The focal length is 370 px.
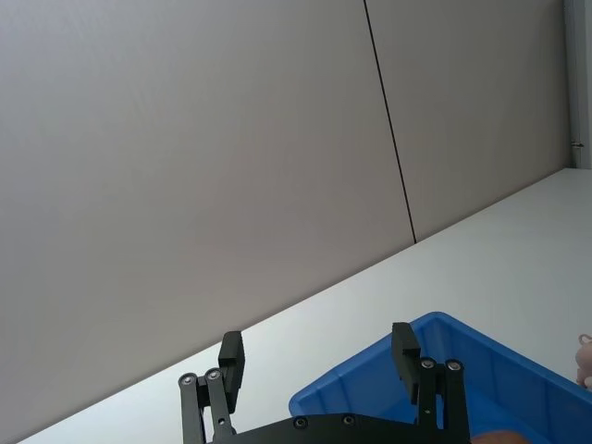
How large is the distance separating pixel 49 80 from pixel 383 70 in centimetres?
45.1

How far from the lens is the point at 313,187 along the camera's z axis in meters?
0.557

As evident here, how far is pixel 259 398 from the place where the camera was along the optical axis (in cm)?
41.6

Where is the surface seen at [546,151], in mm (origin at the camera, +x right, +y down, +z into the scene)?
(515, -134, 748)

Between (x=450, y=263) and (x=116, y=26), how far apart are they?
55.8 cm

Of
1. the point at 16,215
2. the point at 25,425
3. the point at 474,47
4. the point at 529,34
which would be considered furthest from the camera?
the point at 529,34

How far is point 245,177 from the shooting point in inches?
20.18

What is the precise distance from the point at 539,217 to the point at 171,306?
0.607 metres

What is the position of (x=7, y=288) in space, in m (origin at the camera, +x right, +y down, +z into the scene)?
(-0.336, 0.084, 0.418)

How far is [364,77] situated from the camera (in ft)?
1.840

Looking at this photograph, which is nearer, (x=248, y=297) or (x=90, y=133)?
(x=90, y=133)

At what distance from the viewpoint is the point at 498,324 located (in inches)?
16.43

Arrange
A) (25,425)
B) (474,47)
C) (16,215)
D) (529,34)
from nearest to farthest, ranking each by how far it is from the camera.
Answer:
(16,215) → (25,425) → (474,47) → (529,34)

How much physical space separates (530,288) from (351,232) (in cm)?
25.8

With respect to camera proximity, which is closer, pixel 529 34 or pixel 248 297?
pixel 248 297

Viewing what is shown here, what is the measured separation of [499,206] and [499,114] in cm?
17.4

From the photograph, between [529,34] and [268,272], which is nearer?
[268,272]

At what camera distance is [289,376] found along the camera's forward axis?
43.4 cm

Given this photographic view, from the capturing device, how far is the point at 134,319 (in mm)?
482

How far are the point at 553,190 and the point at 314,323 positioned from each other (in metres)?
0.536

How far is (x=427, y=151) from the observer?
0.632m

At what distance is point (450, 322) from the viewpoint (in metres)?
0.340

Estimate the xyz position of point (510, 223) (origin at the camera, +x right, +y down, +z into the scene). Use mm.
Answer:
(368, 13, 626)
